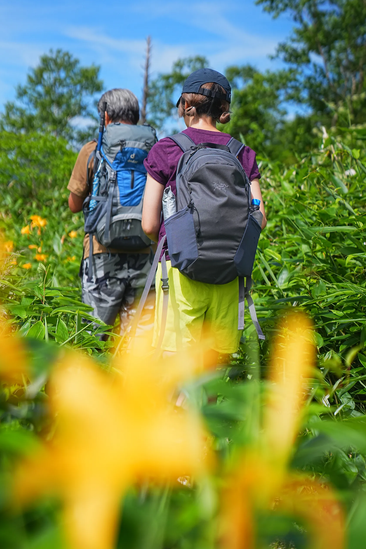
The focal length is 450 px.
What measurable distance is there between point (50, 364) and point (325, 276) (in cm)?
234

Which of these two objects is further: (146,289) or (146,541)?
(146,289)

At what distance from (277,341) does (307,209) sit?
3.26 feet

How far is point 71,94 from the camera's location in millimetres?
33290

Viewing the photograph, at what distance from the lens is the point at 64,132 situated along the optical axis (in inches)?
1317

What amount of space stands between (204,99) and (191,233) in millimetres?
633

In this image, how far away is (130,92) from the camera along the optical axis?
2.68m

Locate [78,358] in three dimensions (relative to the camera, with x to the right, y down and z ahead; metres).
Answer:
(-0.10, 0.08, 0.43)

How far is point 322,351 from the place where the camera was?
2.23 m

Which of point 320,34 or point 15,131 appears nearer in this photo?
point 320,34

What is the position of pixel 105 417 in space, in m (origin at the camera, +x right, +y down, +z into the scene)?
(-0.04, 0.08, 0.26)

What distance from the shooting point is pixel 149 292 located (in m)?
2.80

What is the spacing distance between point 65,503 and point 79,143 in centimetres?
3556

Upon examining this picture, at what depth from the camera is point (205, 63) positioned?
122 feet

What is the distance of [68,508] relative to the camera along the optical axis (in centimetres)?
24

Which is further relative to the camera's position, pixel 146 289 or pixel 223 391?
pixel 146 289

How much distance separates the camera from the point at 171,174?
6.24 ft

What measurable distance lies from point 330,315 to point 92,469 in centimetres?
198

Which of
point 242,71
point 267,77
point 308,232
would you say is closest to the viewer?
point 308,232

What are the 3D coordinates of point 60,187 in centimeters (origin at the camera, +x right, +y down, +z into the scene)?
(-208, -147, 764)

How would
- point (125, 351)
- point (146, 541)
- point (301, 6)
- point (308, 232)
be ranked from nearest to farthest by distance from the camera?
point (146, 541)
point (125, 351)
point (308, 232)
point (301, 6)

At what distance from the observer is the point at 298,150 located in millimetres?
5527

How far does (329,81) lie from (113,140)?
81.1 ft
